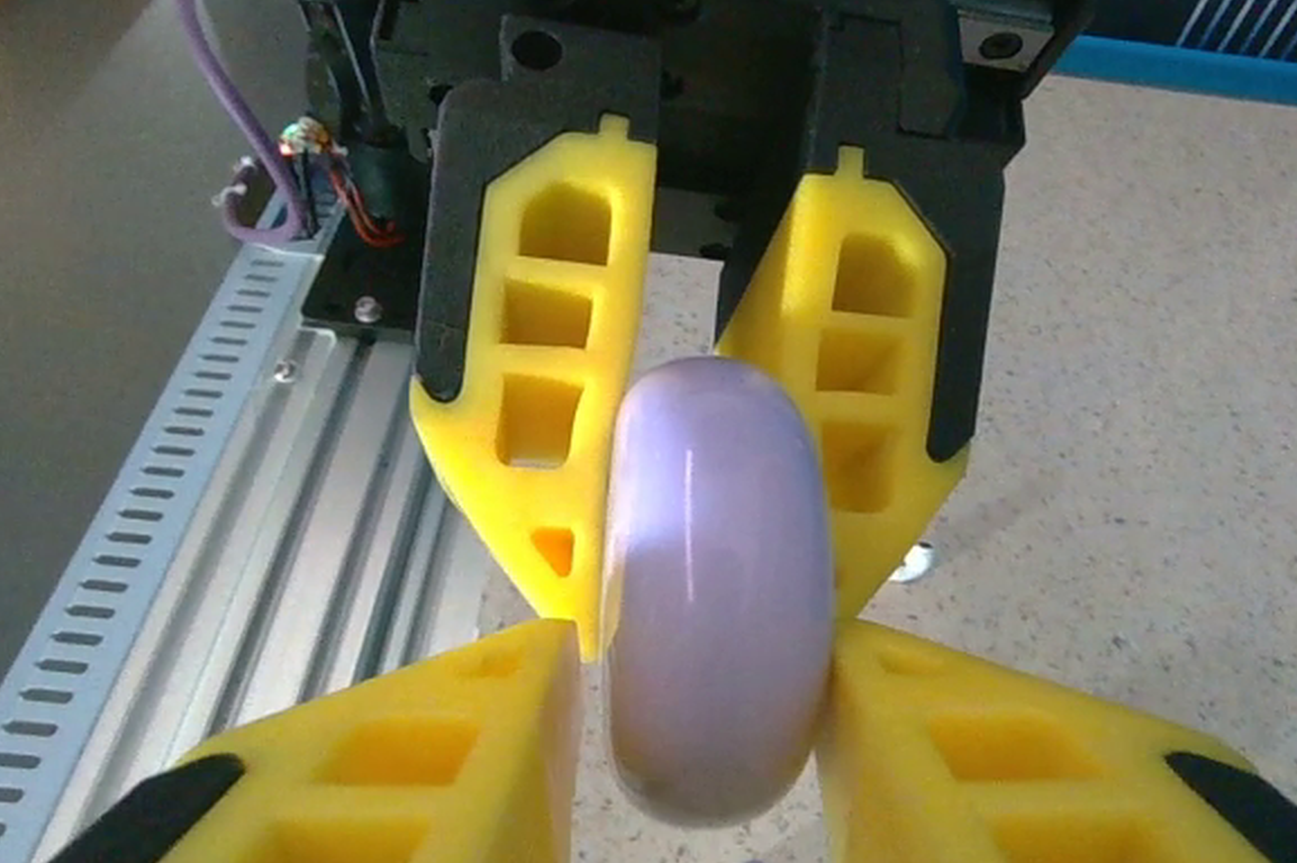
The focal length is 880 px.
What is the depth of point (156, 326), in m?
0.446
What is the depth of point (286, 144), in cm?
46.4
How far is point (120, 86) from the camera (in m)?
0.565
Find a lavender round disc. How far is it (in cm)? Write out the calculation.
Position in the image: (715, 558)
Opposite edges: (718, 360), (718, 823)
Span in the image = 823 - 360 = 463 px
Physical span: about 4.3 cm
Distance from the camera = focal length * physical span / span in the image = 880 * 4.3 / 463 = 8.2 cm
